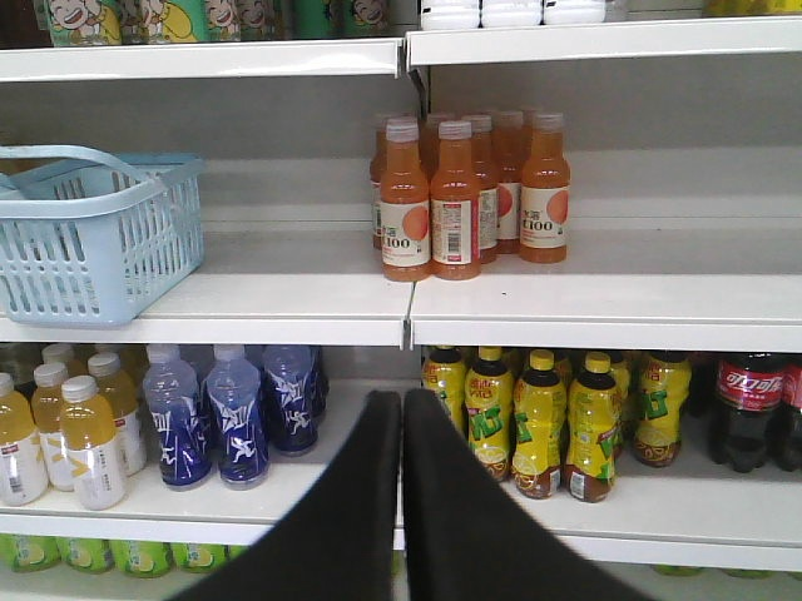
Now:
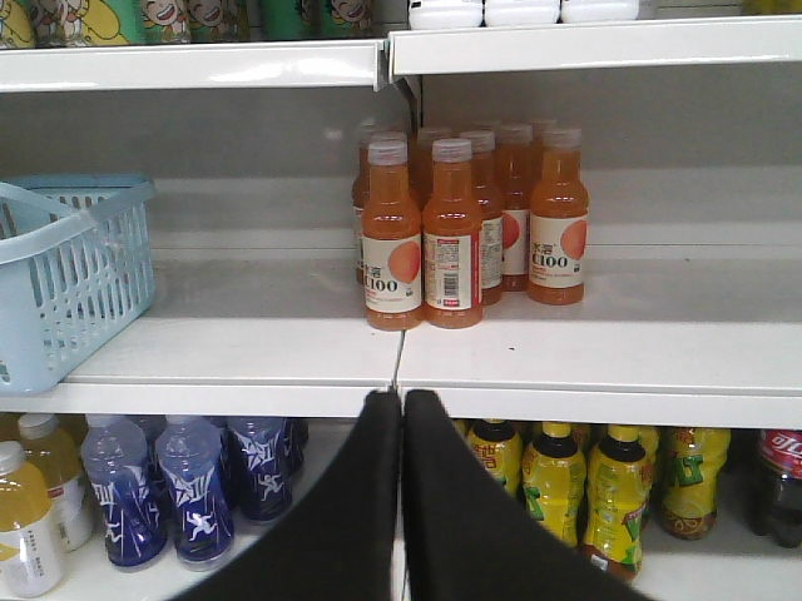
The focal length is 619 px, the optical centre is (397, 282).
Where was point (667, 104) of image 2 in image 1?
[640, 94]
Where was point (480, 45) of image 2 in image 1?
[480, 42]
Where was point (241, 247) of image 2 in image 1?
[271, 220]
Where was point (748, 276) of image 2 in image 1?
[709, 241]
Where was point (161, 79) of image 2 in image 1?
[228, 69]
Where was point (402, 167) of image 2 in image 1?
[414, 143]
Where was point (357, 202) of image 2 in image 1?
[374, 177]
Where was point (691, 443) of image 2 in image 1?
[657, 380]
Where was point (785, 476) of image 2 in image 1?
[738, 408]
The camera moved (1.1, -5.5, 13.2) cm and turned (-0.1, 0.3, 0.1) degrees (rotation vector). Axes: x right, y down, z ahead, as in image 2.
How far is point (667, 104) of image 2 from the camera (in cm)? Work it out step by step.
Same point in image 1: (640, 94)
Lens distortion: small
Without the rotation = (640, 94) rotated by (0.1, -0.3, -0.1) degrees = (636, 93)
Shift in x = 636 - 667 = -31 px
Pixels from centre = 636 - 397 = 239 px
Depth = (focal length × move right - pixels from centre × move ahead) / shift = (619 × 1.1 - 239 × 13.2) / (-31) = (680.9 - 3154.8) / (-31) = -2473.9 / (-31) = 79.8 cm
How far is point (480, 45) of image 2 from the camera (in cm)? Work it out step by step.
Same point in image 1: (480, 42)
Lens distortion: small
Without the rotation = (480, 42) rotated by (0.1, -0.3, -0.1) degrees = (476, 41)
Shift in x = 476 - 480 = -4 px, too small to triangulate
Estimated depth ≈ 44.8 cm
